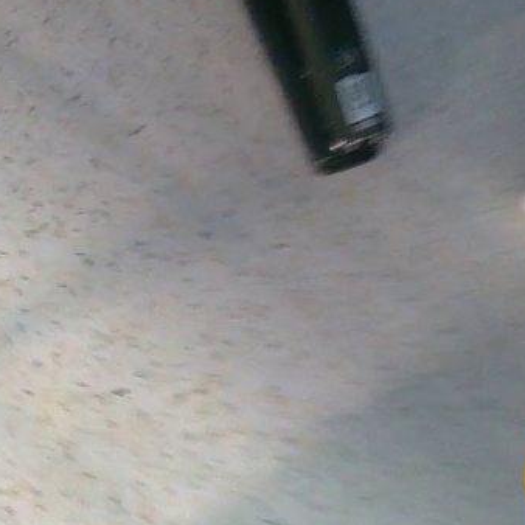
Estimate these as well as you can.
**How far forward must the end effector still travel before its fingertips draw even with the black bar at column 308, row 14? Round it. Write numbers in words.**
twenty-one centimetres

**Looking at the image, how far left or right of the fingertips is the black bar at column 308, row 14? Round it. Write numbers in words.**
right three centimetres

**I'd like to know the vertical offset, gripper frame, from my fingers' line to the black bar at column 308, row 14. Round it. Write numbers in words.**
up four centimetres

